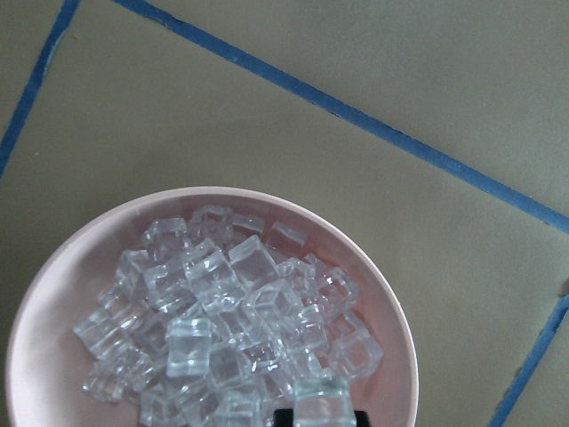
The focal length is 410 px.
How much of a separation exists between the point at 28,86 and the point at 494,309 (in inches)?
14.41

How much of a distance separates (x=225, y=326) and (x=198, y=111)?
14.8cm

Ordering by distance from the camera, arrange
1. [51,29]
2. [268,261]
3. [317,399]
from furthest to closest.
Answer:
[51,29] > [268,261] > [317,399]

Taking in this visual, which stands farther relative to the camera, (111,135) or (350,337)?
(111,135)

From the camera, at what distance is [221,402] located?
0.238 meters

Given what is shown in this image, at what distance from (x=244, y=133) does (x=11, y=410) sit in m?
0.205

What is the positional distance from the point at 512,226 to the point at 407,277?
8.3 centimetres

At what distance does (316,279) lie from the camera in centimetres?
24.0

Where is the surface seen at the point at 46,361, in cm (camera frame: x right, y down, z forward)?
(-13.0, 8.2, 22.4)

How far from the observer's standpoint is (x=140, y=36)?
28.0 centimetres

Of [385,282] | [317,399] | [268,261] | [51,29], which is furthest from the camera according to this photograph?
[51,29]

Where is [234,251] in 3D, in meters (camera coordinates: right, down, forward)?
(-0.029, 0.022, 0.231)

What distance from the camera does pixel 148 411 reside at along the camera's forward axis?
249 mm

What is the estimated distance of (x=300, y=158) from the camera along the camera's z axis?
28.9cm

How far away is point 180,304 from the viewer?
233mm

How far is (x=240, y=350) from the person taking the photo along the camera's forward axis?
23.0 centimetres

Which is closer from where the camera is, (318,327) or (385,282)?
(385,282)

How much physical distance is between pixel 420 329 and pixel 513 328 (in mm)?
69

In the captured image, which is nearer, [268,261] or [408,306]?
[268,261]

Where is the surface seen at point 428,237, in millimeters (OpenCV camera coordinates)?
(103, 19, 295)

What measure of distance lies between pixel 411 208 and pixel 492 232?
0.061m

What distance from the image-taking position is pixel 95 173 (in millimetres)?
288

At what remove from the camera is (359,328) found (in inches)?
9.69
